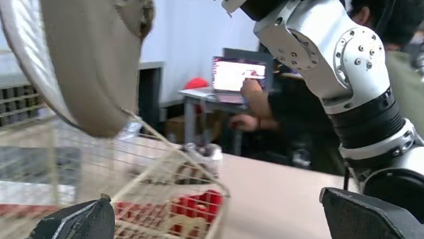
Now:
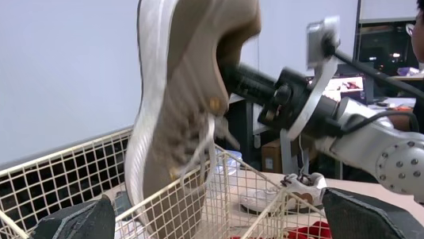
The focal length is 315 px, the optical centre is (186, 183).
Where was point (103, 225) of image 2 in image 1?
on the gripper
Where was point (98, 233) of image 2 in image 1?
on the gripper
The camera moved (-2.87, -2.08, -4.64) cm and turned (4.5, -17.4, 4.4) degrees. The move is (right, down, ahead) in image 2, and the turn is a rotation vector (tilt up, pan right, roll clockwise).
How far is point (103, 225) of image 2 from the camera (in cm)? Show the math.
Match in image 1: it moves with the camera, so can't triangulate
Estimated depth: about 8.9 cm
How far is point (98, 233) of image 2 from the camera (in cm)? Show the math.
Match in image 1: it moves with the camera, so can't triangulate
Estimated depth: about 8.4 cm
